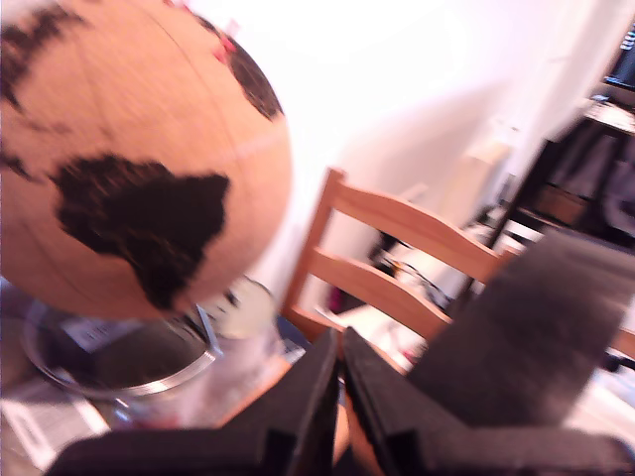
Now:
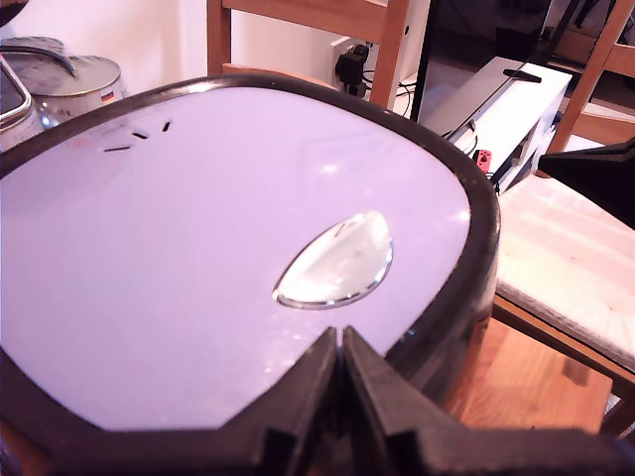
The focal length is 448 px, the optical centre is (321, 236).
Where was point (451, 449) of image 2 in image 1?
on the gripper
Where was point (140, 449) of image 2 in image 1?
on the gripper
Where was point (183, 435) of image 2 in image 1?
on the gripper
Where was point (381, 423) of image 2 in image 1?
on the gripper
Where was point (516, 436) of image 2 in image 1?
on the gripper
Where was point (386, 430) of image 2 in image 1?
on the gripper
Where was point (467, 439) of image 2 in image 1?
on the gripper
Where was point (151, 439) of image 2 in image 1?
on the gripper
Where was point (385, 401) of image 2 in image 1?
on the gripper
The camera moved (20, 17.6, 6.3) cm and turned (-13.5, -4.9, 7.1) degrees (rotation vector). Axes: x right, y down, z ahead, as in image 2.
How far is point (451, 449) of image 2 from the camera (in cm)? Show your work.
Same point in image 1: it moves with the camera, so can't triangulate
Estimated depth ≈ 5.4 cm
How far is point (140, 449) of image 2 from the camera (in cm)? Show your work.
Same point in image 1: it moves with the camera, so can't triangulate
Estimated depth ≈ 5.6 cm
